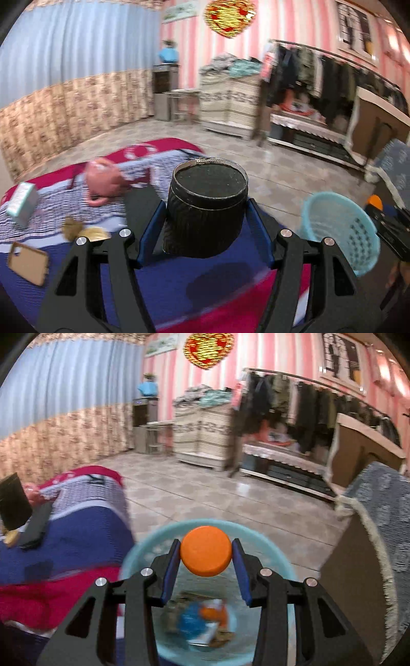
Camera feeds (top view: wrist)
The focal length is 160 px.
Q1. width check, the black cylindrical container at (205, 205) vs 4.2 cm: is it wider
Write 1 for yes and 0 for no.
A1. 1

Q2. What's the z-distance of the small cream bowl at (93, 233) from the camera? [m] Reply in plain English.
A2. From the viewpoint of this photo, the small cream bowl at (93, 233) is 0.192 m away.

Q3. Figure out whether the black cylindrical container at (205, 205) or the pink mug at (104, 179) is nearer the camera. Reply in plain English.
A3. Looking at the pink mug at (104, 179) and the black cylindrical container at (205, 205), what sits nearer the lens is the black cylindrical container.

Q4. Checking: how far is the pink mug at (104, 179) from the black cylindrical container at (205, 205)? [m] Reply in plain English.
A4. A straight line from the pink mug at (104, 179) to the black cylindrical container at (205, 205) would be 0.253 m long.

